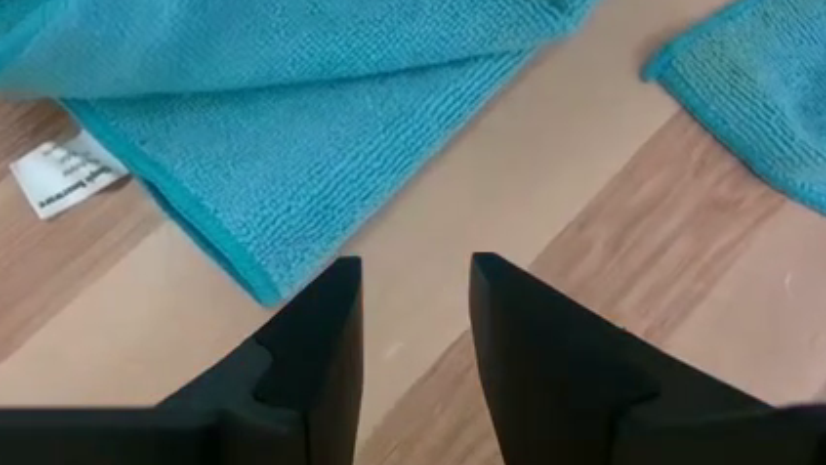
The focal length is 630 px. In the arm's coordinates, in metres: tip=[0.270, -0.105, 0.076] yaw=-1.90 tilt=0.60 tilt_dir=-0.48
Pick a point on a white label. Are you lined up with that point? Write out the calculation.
White label: at (69, 169)
Where the gripper would land if it went straight down: (361, 304)
Gap right in the image: about -0.091 m
Gap up in the image: about 0.041 m
Image right, in the arm's axes = (cos(yaw), sin(yaw)) = (cos(-1.90), sin(-1.90)) = (-0.323, -0.946)
Image up, in the arm's axes = (-sin(yaw), cos(yaw)) = (0.946, -0.323)
Move = gap right * image right + gap up * image up = -0.091 * (-0.323, -0.946) + 0.041 * (0.946, -0.323) = (0.068, 0.073) m
Target = tip + move = (0.270, -0.105) + (0.068, 0.073) = (0.338, -0.032) m
Distance to move = sqrt(0.068^2 + 0.073^2) = 0.100 m
Lined up (within 0.02 m)? 0.100 >= 0.02, so no
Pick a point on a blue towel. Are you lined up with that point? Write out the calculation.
Blue towel: at (825, 71)
Where the gripper would land if it went straight down: (361, 304)
Gap right in the image: about 0.160 m
Gap up in the image: about 0.078 m
Image right, in the arm's axes = (cos(yaw), sin(yaw)) = (cos(-1.90), sin(-1.90)) = (-0.323, -0.946)
Image up, in the arm's axes = (-sin(yaw), cos(yaw)) = (0.946, -0.323)
Move = gap right * image right + gap up * image up = 0.160 * (-0.323, -0.946) + 0.078 * (0.946, -0.323) = (0.022, -0.177) m
Target = tip + move = (0.270, -0.105) + (0.022, -0.177) = (0.292, -0.282) m
Distance to move = sqrt(0.022^2 + (-0.177)^2) = 0.178 m
Lined up (within 0.02 m)? 0.178 >= 0.02, so no
